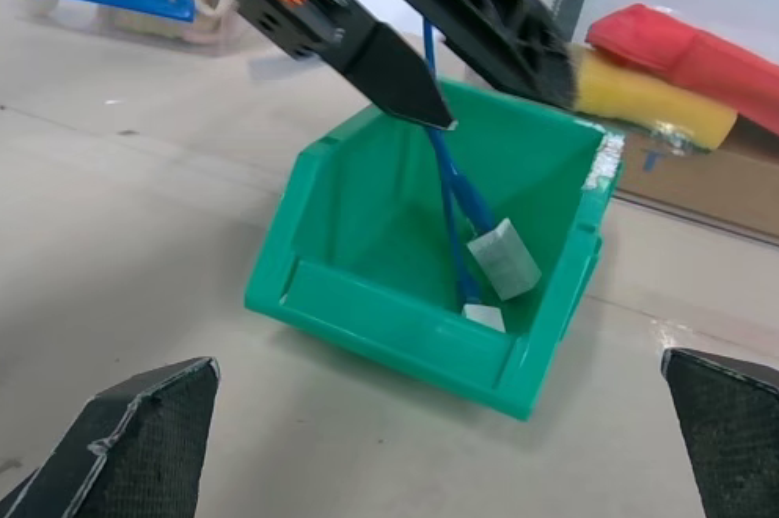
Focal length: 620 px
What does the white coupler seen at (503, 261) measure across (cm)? Measured across, the white coupler seen at (503, 261) comes to 2.3 cm.
